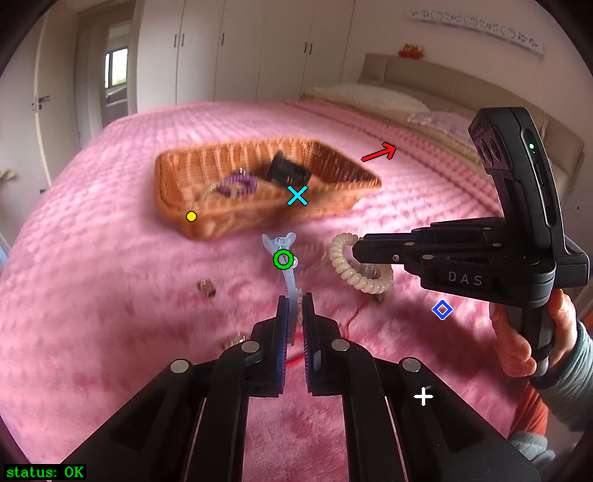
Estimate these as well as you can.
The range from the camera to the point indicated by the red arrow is 30.1 inches.
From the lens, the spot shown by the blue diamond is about 8.2 inches away.
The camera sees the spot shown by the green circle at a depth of 5.4 inches.
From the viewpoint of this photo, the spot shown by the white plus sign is 2.0 inches away.
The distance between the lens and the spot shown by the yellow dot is 7.1 inches.
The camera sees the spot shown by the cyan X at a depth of 8.9 inches.
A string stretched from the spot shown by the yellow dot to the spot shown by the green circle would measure 3.9 inches.
